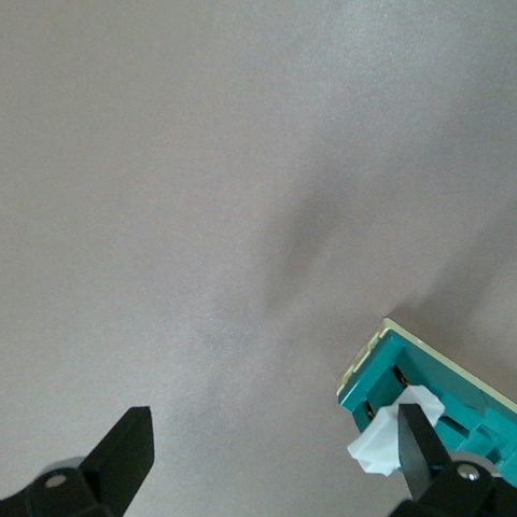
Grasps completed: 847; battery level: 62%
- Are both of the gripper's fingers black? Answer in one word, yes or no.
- Yes
- Looking at the image, does the point located at (378, 444) sit to the right of the end effector? Write 1 for yes and 0 for no.
- 1
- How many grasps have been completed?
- 847 grasps have been completed.
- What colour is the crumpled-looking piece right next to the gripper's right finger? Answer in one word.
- White
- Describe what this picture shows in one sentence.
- Two black gripper fingers are seen over a plain grey surface, with a teal and cream plastic object and a crumpled-looking white piece near the right finger.
